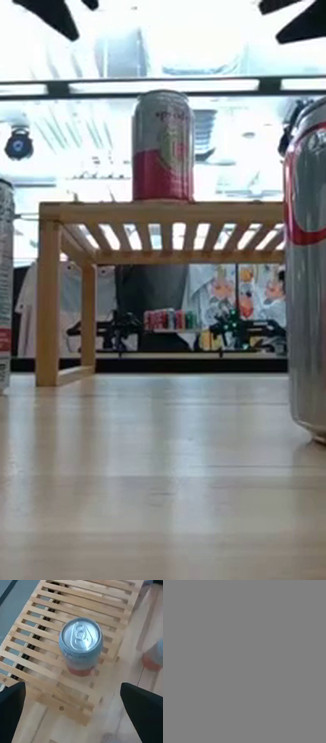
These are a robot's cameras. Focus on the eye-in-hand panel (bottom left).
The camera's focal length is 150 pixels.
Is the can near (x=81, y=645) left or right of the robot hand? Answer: right
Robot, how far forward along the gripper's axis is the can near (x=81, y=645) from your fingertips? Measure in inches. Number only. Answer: 4
